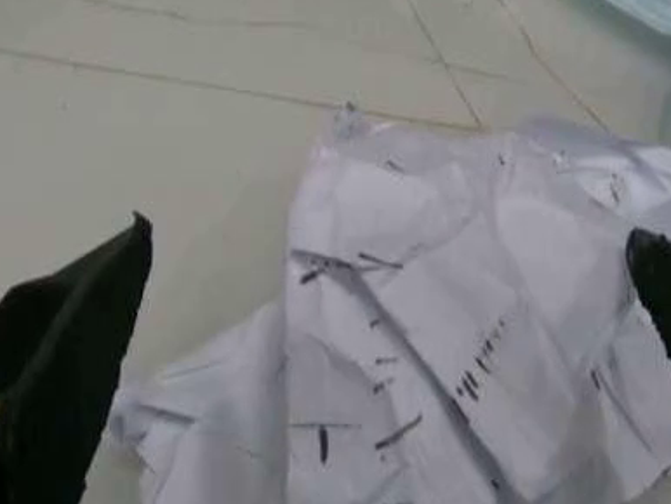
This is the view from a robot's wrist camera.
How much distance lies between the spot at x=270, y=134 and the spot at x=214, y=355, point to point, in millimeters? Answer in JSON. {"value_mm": 77}
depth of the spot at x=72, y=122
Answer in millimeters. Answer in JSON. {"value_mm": 219}
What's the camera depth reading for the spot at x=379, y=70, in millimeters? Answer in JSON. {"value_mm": 228}
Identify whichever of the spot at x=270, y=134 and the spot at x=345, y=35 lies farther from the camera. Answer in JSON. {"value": "spot at x=345, y=35"}
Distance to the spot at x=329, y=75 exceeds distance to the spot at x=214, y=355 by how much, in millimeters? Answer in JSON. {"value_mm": 74}
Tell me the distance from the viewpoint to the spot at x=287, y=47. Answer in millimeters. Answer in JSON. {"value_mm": 241}
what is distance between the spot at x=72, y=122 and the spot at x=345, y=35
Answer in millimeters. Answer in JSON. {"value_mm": 116}
